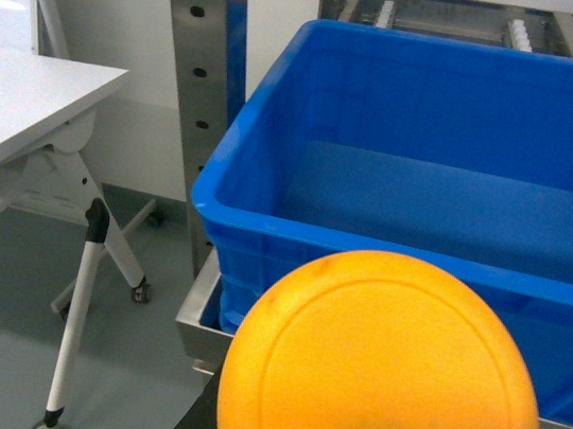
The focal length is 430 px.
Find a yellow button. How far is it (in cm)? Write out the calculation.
Location: (376, 370)
Edges: (225, 360), (523, 360)
Size in pixels = 523 - 225 = 298 px
Real size ≈ 5.0 cm
Depth = focal length · real size / size in pixels = 430 · 5.0 / 298 = 7.2 cm
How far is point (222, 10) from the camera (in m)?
0.34
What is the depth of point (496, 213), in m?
0.50
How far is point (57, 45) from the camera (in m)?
0.99
